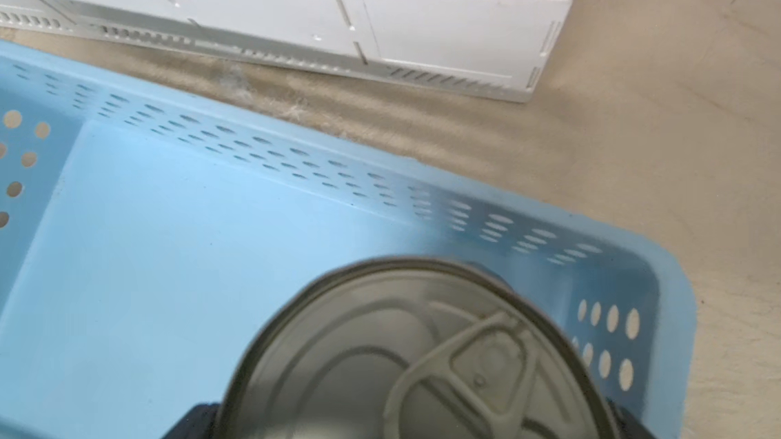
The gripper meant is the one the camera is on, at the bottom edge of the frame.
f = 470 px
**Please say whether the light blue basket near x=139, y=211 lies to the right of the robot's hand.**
nope

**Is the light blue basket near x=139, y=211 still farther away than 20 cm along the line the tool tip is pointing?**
nope

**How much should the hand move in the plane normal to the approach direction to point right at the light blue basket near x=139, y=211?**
left: 14.3 cm / down: 3.9 cm

